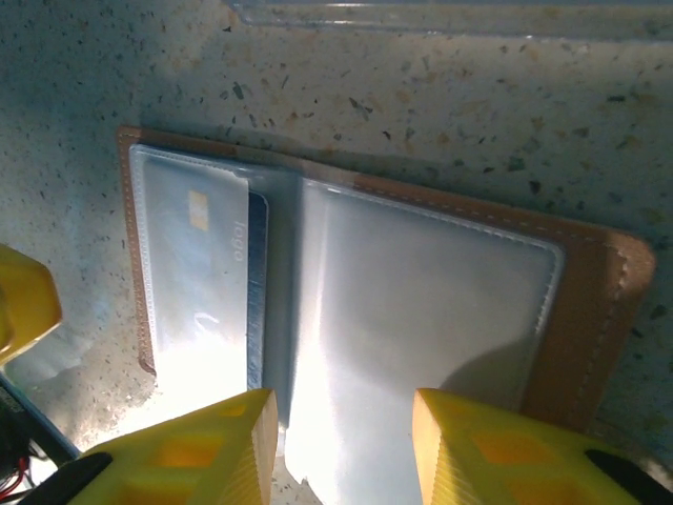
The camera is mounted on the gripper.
For the TCP to aim directly at the card holder at pixel (405, 288), the required in-plane correction is 13 millimetres right and 26 millimetres up.
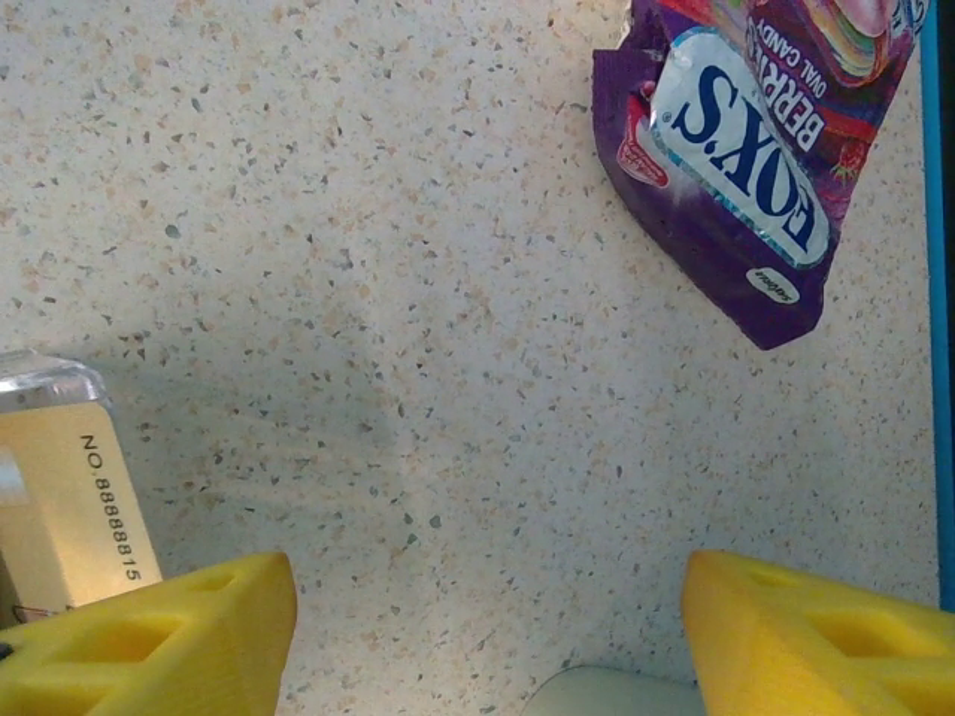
For the TCP to aim directly at the purple snack packet at pixel (740, 108), the required in-plane correction is 69 millimetres right and 65 millimetres up.
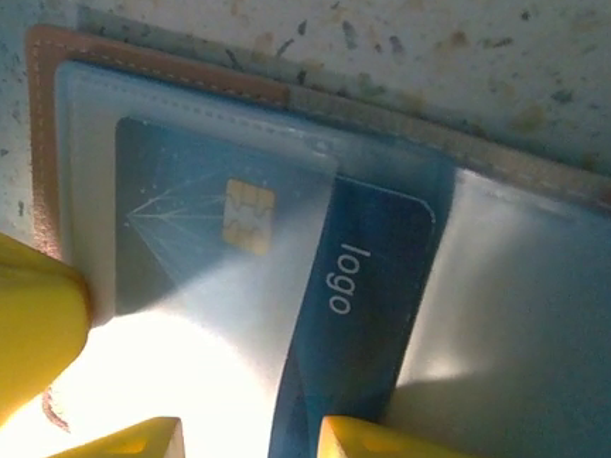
For the TCP to aim directly at the credit card at pixel (374, 257), the required in-plane correction is 17 millimetres right and 34 millimetres up.
